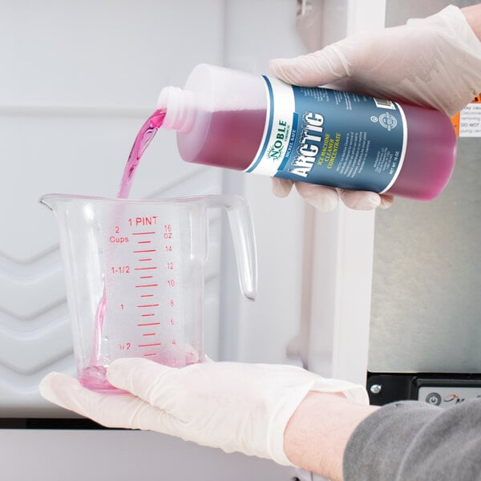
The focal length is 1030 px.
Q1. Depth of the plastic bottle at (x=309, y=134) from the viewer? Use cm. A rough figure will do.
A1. 62 centimeters

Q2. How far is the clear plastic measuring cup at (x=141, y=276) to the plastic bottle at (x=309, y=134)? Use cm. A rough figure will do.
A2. 13 centimeters

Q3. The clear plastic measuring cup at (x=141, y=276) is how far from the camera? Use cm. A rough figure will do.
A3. 63 centimeters

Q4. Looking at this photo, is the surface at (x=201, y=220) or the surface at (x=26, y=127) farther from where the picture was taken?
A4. the surface at (x=26, y=127)

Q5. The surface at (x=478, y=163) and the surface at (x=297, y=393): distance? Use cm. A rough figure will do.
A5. 25 centimeters

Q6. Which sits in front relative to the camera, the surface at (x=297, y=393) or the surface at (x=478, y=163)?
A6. the surface at (x=297, y=393)

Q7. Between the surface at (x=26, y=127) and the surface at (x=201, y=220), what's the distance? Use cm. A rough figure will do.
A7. 24 centimeters

